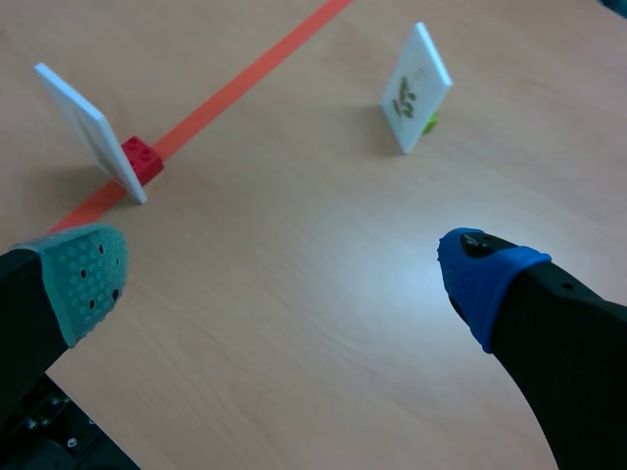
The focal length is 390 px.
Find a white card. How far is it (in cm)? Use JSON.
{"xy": [92, 127], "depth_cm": 24.7}
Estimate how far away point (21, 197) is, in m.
0.320
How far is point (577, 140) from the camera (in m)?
0.409
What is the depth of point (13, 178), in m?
0.325
